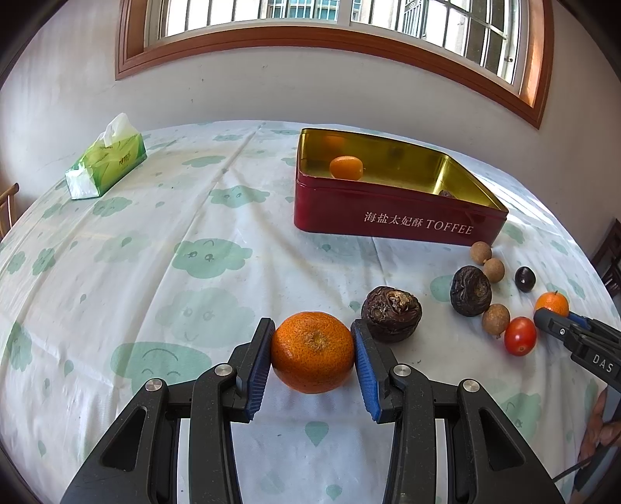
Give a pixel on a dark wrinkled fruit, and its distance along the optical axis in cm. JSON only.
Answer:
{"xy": [391, 314], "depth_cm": 12.9}

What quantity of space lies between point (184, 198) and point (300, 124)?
36.8cm

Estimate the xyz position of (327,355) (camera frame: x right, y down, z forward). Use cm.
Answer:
(0.7, 3.9, 9.6)

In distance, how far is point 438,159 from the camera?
1.045 feet

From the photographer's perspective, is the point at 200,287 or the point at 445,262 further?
the point at 445,262

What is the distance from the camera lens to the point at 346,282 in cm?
16.9

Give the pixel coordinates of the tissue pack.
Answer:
(107,163)

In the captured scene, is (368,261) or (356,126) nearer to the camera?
(368,261)

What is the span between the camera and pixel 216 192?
24.5 cm

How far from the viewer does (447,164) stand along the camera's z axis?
312 mm

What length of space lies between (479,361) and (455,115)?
748 mm

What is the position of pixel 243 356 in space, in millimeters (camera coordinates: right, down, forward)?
(-27, 37, 88)

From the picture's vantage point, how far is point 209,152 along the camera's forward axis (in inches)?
13.38

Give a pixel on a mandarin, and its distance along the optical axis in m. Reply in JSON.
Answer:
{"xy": [313, 352], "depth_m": 0.096}

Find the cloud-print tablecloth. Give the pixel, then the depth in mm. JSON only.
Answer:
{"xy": [155, 271], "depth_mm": 158}

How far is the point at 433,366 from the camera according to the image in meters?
0.125

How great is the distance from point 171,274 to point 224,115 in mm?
643

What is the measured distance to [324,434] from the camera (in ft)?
0.315

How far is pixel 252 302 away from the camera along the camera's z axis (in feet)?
0.492

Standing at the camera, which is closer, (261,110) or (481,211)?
(481,211)

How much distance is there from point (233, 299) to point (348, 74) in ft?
2.176
